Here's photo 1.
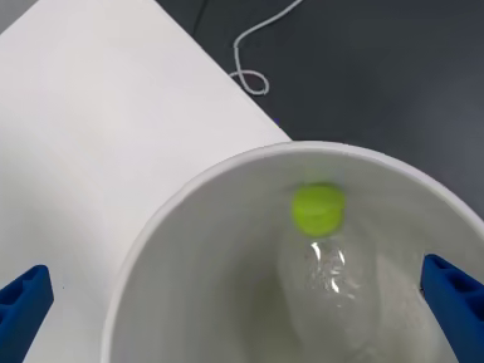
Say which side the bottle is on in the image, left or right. right
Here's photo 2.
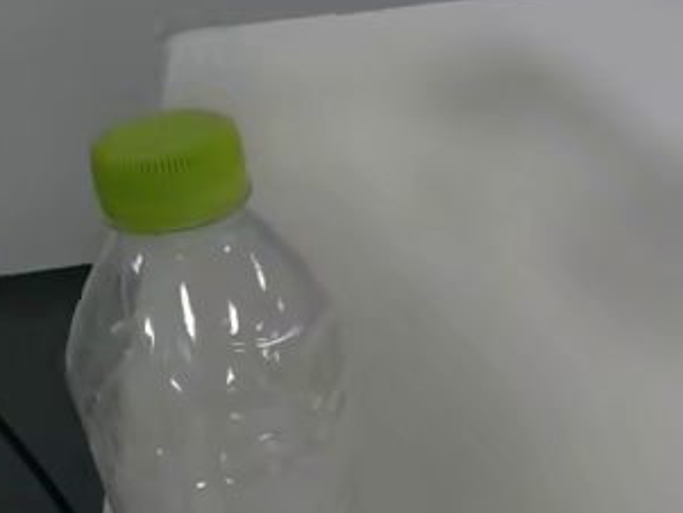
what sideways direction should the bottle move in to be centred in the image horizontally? right
